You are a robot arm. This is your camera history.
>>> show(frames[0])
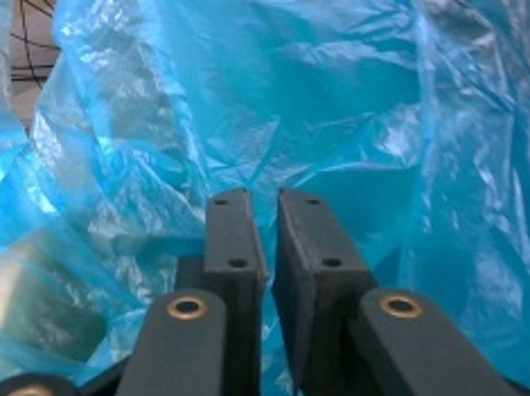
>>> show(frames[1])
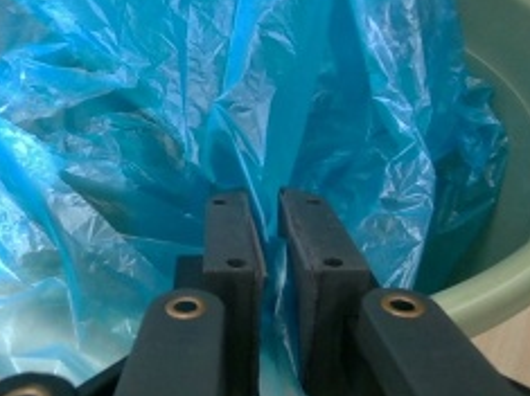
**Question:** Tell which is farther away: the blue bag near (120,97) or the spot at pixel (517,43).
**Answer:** spot at pixel (517,43)

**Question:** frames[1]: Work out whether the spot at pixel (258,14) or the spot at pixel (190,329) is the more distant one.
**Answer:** spot at pixel (258,14)

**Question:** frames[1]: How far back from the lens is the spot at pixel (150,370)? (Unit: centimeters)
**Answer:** 5.8

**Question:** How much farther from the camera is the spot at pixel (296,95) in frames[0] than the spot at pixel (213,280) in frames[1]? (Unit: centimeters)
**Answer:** 8.8

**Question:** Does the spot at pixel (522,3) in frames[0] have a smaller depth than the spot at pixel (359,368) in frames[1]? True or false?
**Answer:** false

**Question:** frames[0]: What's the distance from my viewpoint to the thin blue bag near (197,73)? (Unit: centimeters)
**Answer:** 16.7

